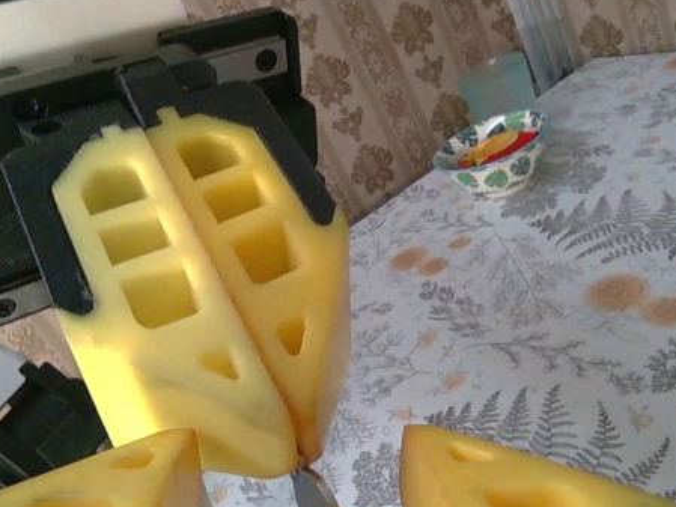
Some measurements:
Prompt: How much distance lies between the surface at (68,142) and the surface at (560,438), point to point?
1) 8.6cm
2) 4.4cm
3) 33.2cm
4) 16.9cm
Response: 3

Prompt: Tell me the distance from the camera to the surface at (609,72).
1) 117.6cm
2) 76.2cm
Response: 2

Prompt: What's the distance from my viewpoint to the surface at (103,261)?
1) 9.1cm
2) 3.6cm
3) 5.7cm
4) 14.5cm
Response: 1

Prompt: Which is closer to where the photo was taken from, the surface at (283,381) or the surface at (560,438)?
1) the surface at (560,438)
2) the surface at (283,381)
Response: 2

